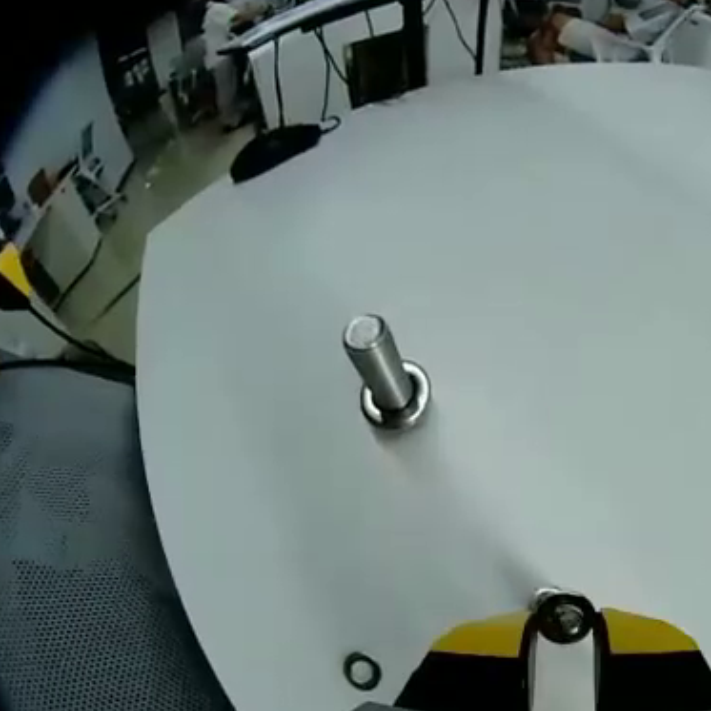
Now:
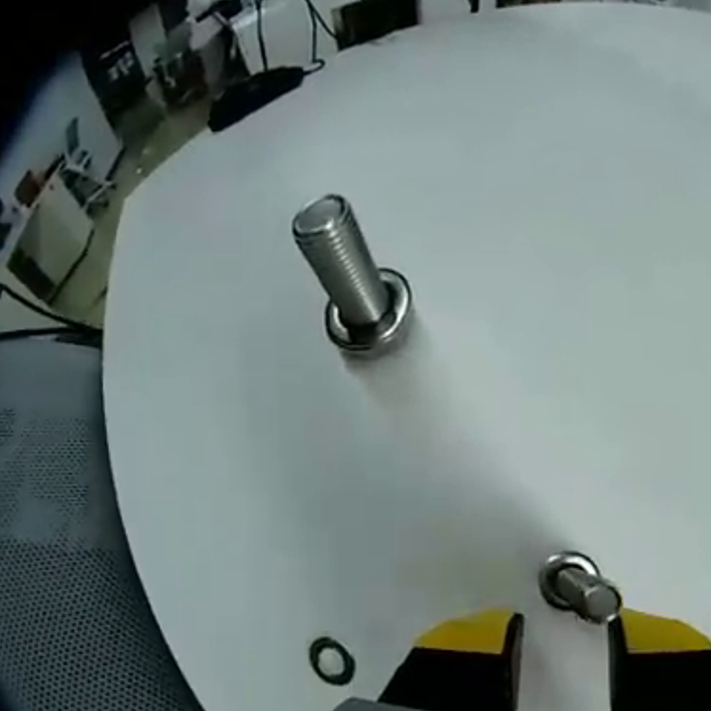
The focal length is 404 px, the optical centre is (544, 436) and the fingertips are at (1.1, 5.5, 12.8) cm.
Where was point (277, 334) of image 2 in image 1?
[307, 399]
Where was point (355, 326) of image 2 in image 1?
[386, 410]
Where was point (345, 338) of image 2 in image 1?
[378, 418]
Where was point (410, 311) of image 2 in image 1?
[430, 399]
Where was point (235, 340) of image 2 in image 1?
[272, 402]
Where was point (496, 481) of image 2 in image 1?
[500, 535]
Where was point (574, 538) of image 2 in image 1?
[565, 580]
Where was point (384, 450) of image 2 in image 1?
[409, 510]
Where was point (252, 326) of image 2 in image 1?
[288, 392]
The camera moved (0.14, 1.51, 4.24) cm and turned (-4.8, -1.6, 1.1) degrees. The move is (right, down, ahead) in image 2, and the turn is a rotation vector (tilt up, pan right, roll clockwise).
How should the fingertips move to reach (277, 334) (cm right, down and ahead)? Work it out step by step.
Match in image 1: (307, 399)
Lens distortion: too large to triangulate
Estimated depth ≈ 15.1 cm
Right of the camera ≈ -12.2 cm
Down from the camera ≈ -4.7 cm
Offset = (right, down, depth) - fingertips = (-12.2, -4.7, 15.1) - (1.1, 5.5, 12.8) = (-13.3, -10.2, 2.3) cm
If I closed now, would that point be between the fingertips? no
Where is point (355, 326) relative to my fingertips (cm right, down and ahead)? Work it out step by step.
Match in image 1: (386, 410)
Lens distortion: too large to triangulate
Estimated depth ≈ 13.6 cm
Right of the camera ≈ -7.1 cm
Down from the camera ≈ -4.1 cm
Offset = (right, down, depth) - fingertips = (-7.1, -4.1, 13.6) - (1.1, 5.5, 12.8) = (-8.2, -9.6, 0.8) cm
If I closed now, would that point be between the fingertips? no
